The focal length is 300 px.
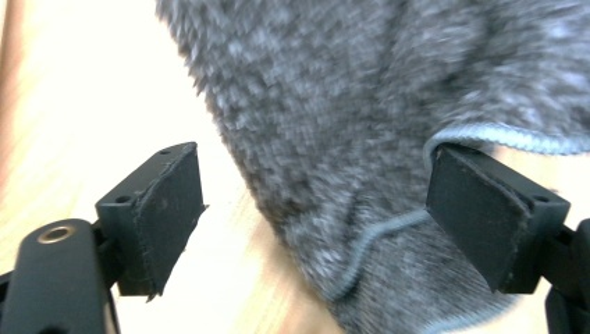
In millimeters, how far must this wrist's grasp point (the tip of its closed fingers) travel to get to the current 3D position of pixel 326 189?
33

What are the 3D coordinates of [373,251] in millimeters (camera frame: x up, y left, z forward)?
(-35, -33, 127)

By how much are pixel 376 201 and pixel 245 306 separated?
7.4 cm

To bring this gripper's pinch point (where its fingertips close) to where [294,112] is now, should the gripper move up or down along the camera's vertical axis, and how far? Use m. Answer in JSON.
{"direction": "up", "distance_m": 0.030}

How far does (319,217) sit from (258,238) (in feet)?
0.10

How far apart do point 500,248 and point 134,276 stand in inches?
3.46

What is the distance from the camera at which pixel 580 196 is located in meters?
0.15

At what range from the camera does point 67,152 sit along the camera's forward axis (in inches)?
6.29

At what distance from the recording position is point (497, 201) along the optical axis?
0.237ft

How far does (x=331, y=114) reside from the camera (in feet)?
0.51

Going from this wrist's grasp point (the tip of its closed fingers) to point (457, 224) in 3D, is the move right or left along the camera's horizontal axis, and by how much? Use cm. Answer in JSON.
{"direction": "right", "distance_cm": 3.8}

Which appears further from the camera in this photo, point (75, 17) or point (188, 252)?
point (75, 17)

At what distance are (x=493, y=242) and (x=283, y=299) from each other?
87mm

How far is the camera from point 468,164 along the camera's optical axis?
83 mm

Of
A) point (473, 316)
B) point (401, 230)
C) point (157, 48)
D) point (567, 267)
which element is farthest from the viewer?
point (157, 48)

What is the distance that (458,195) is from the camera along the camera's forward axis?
8.8 cm

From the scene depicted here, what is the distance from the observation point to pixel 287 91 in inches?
6.08

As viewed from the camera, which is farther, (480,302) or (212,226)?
(212,226)

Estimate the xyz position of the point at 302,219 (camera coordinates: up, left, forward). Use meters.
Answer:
(-0.023, -0.003, 0.135)

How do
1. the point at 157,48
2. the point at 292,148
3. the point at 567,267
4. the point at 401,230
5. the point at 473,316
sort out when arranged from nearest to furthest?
the point at 567,267 < the point at 473,316 < the point at 401,230 < the point at 292,148 < the point at 157,48

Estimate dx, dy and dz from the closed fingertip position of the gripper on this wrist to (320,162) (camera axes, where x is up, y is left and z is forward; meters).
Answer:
(0.004, -0.003, 0.038)

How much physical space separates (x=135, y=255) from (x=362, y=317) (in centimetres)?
8.4

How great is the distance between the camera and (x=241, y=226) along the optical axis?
0.473 feet

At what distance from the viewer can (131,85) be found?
0.18 metres

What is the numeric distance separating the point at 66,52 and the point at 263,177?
160mm

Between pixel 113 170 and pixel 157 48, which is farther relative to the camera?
pixel 157 48

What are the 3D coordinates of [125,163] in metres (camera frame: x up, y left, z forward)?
(0.002, 0.089, 0.158)
